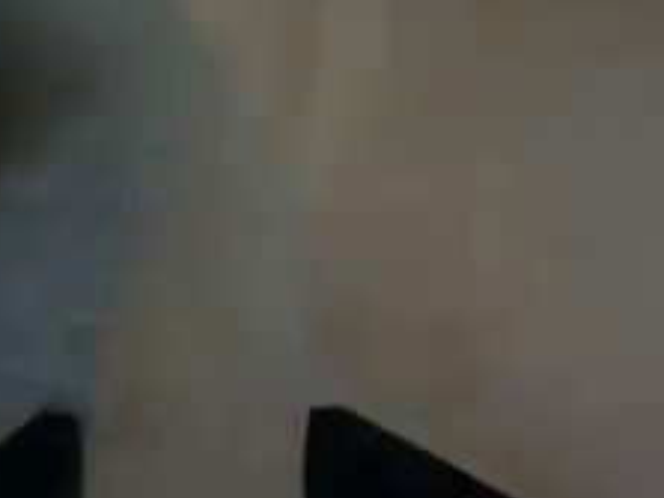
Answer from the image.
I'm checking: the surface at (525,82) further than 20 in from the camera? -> no
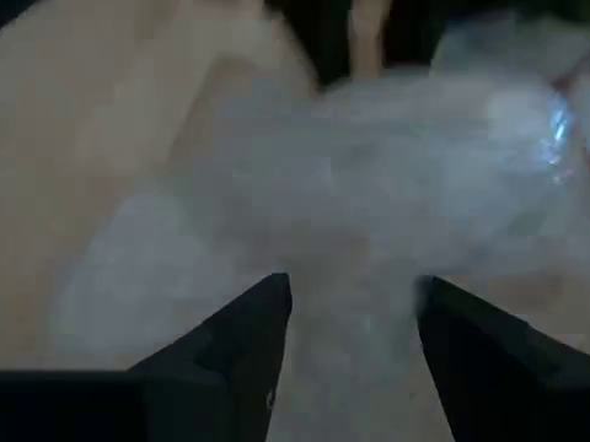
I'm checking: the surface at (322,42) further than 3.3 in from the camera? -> yes
